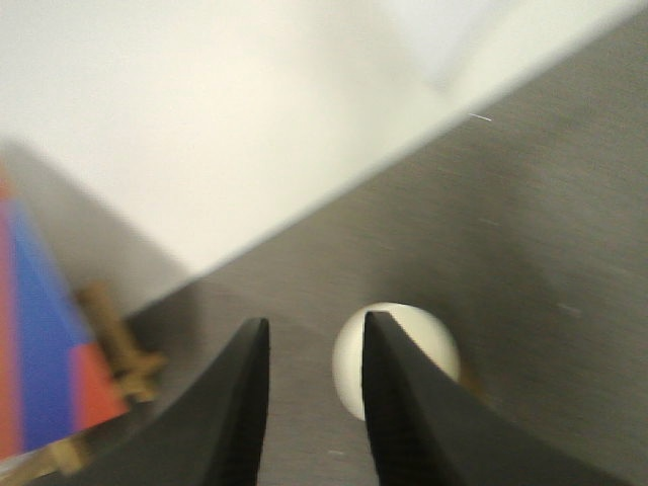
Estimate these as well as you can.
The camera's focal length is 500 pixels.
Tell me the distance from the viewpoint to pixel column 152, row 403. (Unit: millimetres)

Roughly 665 millimetres.

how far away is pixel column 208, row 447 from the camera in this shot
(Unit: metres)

I'd say 0.067 metres.

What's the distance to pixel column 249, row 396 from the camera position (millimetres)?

88 millimetres from the camera.

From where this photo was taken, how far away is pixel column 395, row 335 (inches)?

Pixel column 395, row 335 sits about 4.2 inches away.

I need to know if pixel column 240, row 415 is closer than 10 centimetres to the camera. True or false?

true

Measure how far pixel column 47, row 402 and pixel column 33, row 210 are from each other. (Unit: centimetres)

23.9 centimetres

